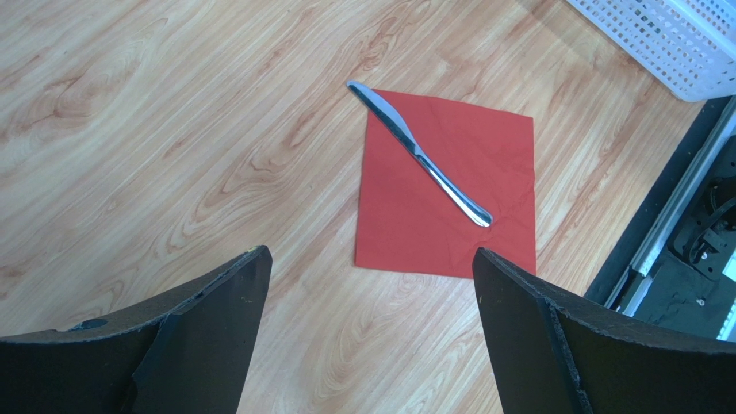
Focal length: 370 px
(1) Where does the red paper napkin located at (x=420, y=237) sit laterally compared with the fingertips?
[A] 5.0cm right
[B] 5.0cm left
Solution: [A] 5.0cm right
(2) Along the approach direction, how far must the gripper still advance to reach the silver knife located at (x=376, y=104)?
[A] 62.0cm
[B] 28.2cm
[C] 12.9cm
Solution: [B] 28.2cm
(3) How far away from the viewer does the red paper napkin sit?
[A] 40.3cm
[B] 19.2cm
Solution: [A] 40.3cm
